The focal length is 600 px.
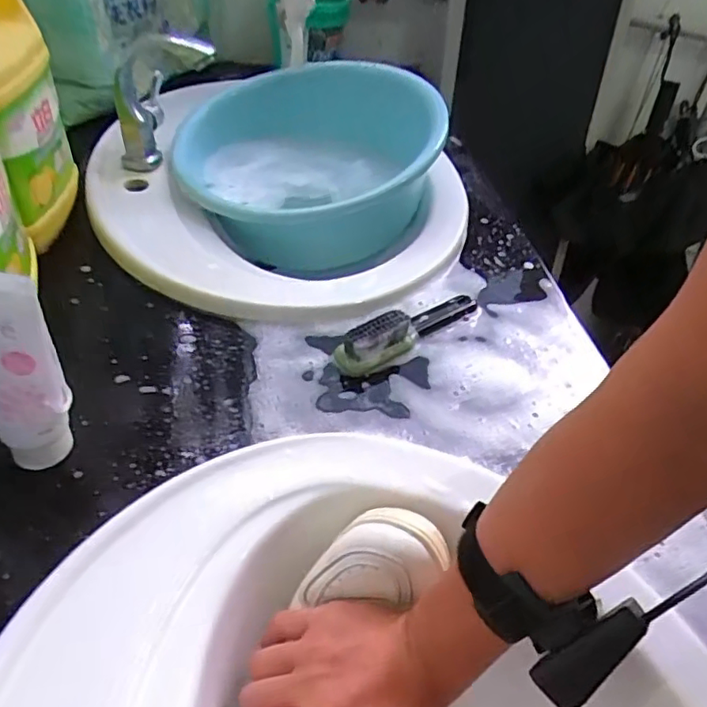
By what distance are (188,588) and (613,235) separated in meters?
1.153

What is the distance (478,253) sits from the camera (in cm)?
68.8

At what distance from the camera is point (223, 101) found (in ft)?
2.596

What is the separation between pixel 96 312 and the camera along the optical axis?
0.551 metres

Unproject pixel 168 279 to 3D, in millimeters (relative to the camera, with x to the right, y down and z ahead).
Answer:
(-181, -72, 583)

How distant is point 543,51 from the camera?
107.9cm

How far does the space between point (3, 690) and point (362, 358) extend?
334mm

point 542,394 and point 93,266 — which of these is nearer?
point 542,394

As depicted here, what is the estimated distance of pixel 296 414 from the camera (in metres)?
0.493

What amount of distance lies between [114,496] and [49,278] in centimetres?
25.5

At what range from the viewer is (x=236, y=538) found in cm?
40.1

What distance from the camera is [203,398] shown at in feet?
1.617

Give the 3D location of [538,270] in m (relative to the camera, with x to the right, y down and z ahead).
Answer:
(0.207, -0.094, 0.670)

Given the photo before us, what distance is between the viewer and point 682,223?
4.017ft

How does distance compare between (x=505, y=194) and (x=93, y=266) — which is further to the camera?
(x=505, y=194)

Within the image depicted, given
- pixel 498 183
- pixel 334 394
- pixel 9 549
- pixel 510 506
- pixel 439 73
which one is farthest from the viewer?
pixel 498 183

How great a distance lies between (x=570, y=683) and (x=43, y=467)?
1.228 feet

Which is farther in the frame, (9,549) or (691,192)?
(691,192)

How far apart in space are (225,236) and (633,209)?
0.904m

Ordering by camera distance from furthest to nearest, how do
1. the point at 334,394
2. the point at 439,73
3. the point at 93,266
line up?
the point at 439,73
the point at 93,266
the point at 334,394

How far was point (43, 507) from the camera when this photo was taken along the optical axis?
411 mm

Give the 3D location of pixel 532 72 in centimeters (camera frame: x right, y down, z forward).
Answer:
(32.7, -51.3, 109.0)

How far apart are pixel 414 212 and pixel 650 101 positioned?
2.232ft
